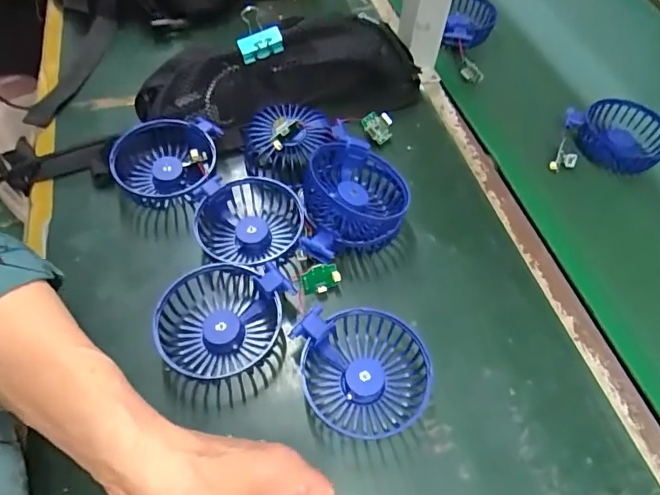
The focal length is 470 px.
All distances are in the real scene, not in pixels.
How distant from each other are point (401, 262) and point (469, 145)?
164mm

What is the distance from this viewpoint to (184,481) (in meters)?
0.235

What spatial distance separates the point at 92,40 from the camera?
57.0 cm

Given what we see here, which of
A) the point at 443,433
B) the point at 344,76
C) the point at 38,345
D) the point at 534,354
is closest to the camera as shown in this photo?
the point at 38,345

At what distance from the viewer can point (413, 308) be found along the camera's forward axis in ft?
1.291

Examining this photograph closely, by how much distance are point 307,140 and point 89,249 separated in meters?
0.212

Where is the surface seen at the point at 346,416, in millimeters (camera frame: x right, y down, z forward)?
(12, 119, 337)

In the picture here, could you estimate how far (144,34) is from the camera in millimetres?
576

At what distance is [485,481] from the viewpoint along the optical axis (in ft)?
1.031

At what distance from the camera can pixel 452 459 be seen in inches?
12.71

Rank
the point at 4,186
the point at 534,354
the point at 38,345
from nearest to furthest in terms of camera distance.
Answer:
the point at 38,345 < the point at 534,354 < the point at 4,186

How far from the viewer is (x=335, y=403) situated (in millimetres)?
341

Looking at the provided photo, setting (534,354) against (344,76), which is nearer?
(534,354)

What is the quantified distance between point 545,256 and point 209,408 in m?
0.308

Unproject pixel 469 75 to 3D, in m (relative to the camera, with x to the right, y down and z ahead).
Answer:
(0.160, -0.199, 0.540)

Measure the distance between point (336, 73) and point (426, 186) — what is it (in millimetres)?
152

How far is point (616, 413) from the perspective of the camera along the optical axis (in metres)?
0.343

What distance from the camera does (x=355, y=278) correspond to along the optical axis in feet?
1.337

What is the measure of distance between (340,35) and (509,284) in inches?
11.52

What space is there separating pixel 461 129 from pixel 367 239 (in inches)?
8.04

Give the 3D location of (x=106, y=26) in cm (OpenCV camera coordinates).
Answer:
(-26.7, -26.4, 57.1)

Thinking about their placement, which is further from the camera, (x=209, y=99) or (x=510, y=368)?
(x=209, y=99)
